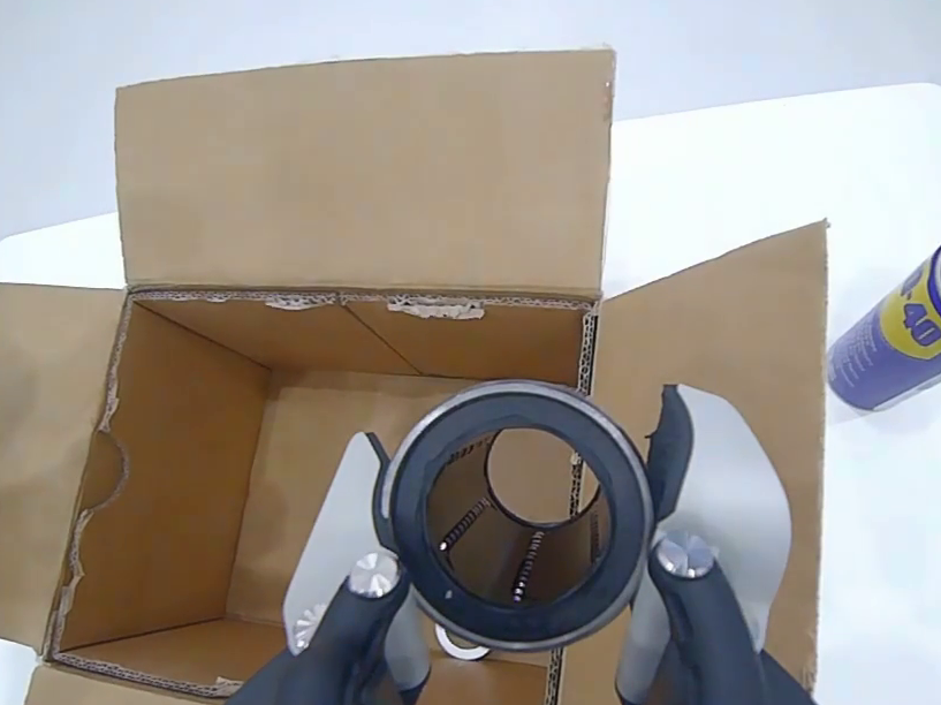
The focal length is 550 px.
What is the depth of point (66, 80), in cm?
160.4
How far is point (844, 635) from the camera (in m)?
0.383
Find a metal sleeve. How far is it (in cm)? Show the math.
Pixel: (523, 622)
Edge pixels: (450, 399), (594, 633)
Size in pixels = √((594 − 450)² + (633 − 399)²) = 275 px
Physical size ≈ 4.7 cm
Distance = focal length × physical size ÷ size in pixels = 550 × 4.7 ÷ 275 = 9.4 cm
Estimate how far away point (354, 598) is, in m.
0.080
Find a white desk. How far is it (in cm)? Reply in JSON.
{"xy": [926, 589], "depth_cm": 37.8}
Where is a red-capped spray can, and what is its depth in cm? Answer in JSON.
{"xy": [915, 317], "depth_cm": 29.6}
